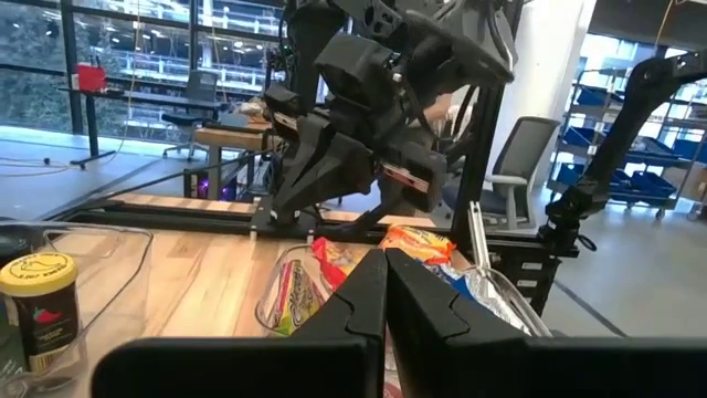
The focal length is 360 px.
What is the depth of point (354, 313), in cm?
6.6
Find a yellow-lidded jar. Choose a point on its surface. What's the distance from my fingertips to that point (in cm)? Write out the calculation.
Where the fingertips would meet: pixel (389, 265), depth ≈ 11.0 cm
Yellow-lidded jar: pixel (38, 276), depth ≈ 28.6 cm
Forward = object depth - fingertip depth = 28.6 - 11.0 = 17.6 cm
Right of the fingertips ≈ -26.7 cm
Down from the fingertips ≈ 4.1 cm
Total distance = √(forward² + right² + down²) = √(17.6² + (-26.7)² + 4.1²) = 32.2 cm
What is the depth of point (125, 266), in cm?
52.3
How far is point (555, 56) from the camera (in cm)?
351.4
